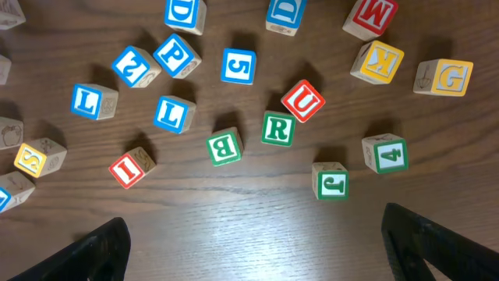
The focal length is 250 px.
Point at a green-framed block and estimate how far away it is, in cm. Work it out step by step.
Position in the image: (279, 122)
Opposite edges: (263, 126), (294, 131)
Apparent span = sqrt((294 - 263)^2 + (131 - 126)^2) = 31 px
Actual span ≈ 3.0 cm
Distance = focal length * actual span / apparent span = 250 * 3.0 / 31 = 24.2 cm
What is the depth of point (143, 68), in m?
0.243
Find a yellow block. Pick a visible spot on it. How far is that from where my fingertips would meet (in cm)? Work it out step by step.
Where the fingertips would meet: at (246, 232), depth ≈ 9.5 cm
Yellow block: at (30, 158), depth ≈ 27.0 cm
Forward = object depth - fingertip depth = 27.0 - 9.5 = 17.5 cm
Right of the fingertips ≈ -23.4 cm
Down from the fingertips ≈ -1.4 cm
Distance = sqrt(forward^2 + right^2 + down^2) = sqrt(17.5^2 + (-23.4)^2 + (-1.4)^2) = 29.3 cm
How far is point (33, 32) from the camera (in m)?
0.275
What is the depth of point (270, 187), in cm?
28.8
